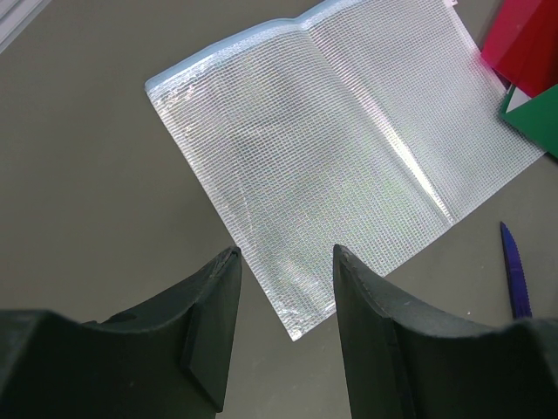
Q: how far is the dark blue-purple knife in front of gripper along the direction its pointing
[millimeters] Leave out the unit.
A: 77
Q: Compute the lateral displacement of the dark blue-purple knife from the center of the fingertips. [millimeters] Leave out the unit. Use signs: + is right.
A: 220
